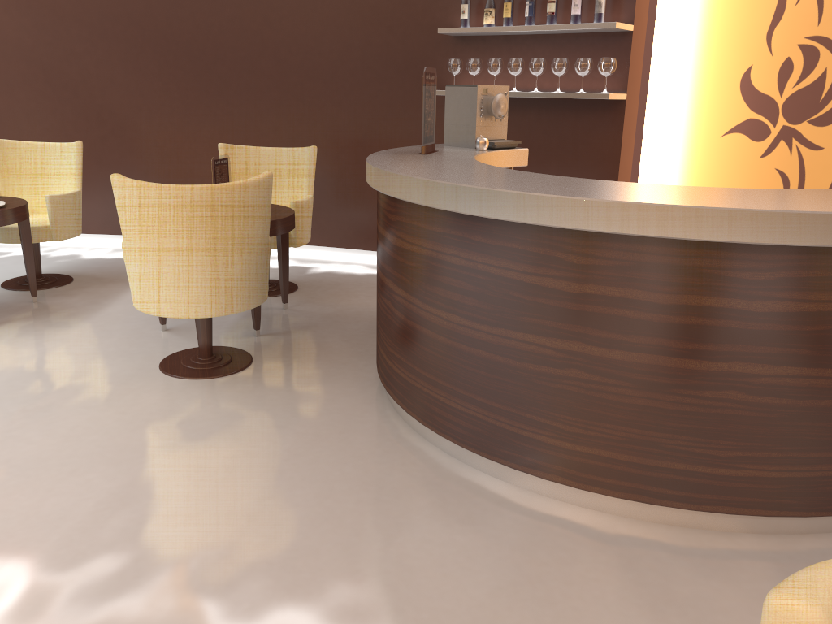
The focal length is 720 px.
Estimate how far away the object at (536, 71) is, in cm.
497.0
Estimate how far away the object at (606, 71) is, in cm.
467.6
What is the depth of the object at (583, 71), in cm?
478.2
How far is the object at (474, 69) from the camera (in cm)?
522.0
